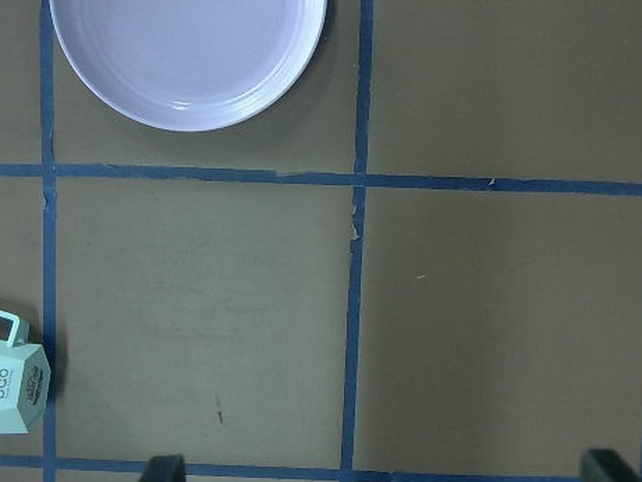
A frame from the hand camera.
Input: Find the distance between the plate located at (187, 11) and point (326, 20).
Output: 105 mm
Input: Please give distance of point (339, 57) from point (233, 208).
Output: 141 mm
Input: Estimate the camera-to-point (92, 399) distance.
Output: 525 mm
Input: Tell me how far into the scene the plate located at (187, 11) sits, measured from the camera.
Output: 485 mm
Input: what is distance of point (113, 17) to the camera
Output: 485 mm
